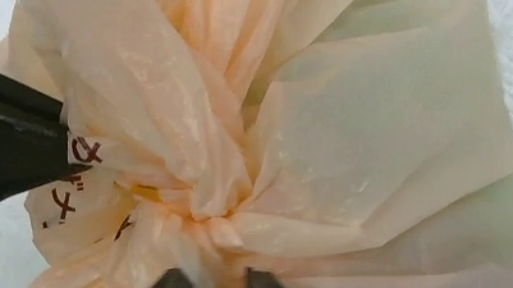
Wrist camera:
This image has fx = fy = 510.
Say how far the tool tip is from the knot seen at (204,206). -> Estimated at 2.6 centimeters.
